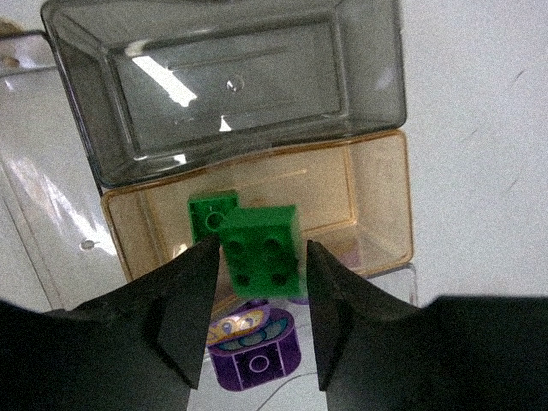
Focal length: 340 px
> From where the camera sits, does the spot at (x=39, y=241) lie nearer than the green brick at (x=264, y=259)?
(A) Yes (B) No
(B) No
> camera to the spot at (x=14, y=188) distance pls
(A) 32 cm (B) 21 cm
(B) 21 cm
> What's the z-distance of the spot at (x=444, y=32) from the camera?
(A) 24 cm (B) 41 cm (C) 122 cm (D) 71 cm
(A) 24 cm
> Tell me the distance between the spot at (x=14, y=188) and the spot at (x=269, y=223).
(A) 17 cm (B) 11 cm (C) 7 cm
(A) 17 cm
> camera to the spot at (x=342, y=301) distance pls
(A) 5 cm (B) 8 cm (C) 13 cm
(B) 8 cm
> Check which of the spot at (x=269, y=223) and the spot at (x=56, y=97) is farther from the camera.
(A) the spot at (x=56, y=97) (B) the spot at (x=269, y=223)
(A) the spot at (x=56, y=97)
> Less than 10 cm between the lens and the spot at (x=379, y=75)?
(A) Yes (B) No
(B) No
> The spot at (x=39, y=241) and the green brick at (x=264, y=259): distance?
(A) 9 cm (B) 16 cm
(B) 16 cm
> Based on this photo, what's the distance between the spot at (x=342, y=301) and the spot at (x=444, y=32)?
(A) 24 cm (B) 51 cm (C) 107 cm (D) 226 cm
(A) 24 cm
